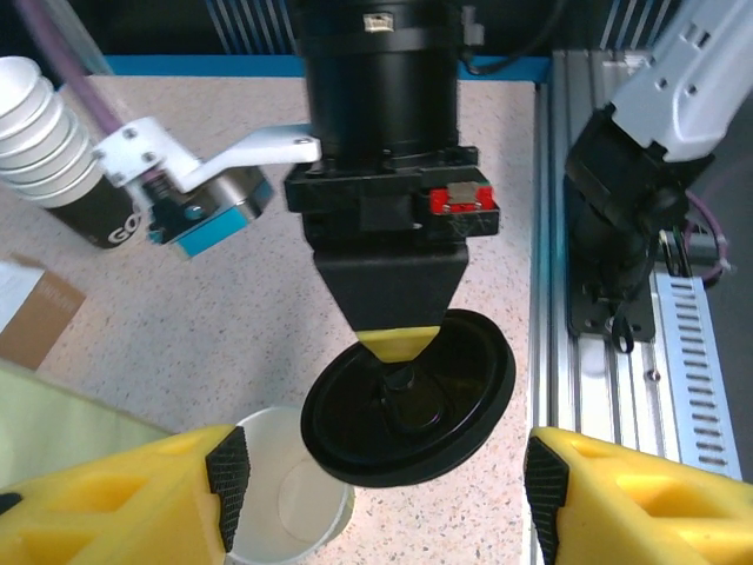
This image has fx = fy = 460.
Input: Up or down, going by the wrist camera, to point the end effector at the cup at (297, 509)?
(A) up
(B) down
Output: (B)
Input: The cup at (297, 509) — how far ahead of the fingertips along the approach axis?
(A) 6.6 in
(B) 11.1 in
Output: (A)
Input: Relative to the gripper, how far over to the left or right is the cup at (297, 509)?
(A) 2.6 in to the left
(B) 2.6 in to the right
Output: (A)
Input: How far forward must the end effector still travel before its fingertips draw even with the round black plastic lid at (382, 424)?
(A) 7.5 in
(B) 3.0 in
(C) 4.8 in
(D) 11.9 in
Output: (B)
